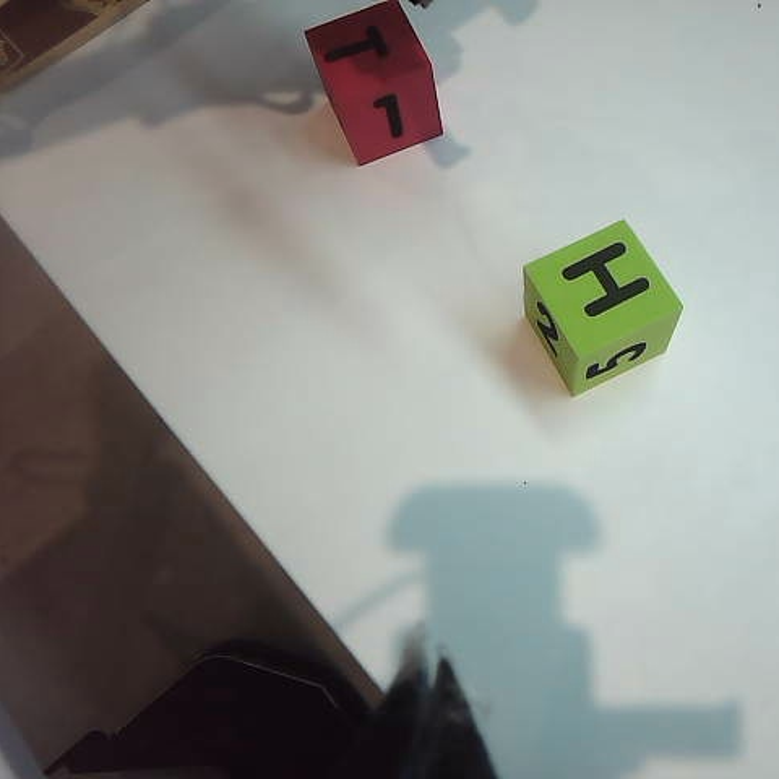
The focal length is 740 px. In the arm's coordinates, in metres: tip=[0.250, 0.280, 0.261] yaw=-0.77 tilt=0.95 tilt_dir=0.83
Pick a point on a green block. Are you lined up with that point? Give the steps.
Green block: pixel (604, 310)
Going straight down, the gripper lands at: (499, 694)
Gap right in the image ≈ 0.043 m
Gap up in the image ≈ 0.151 m
Image right, in the arm's axes = (cos(yaw), sin(yaw)) = (cos(-0.77), sin(-0.77)) = (0.718, -0.696)
Image up, in the arm's axes = (-sin(yaw), cos(yaw)) = (0.696, 0.718)
Move = gap right × image right + gap up × image up = 0.043 × (0.718, -0.696) + 0.151 × (0.696, 0.718) = (0.136, 0.078) m
New position = tip + move = (0.250, 0.280) + (0.136, 0.078) = (0.386, 0.358) m
Length of the move = √(0.136² + 0.078²) = 0.157 m
Lined up (within 0.02 m)? 0.157 ≥ 0.02, so no
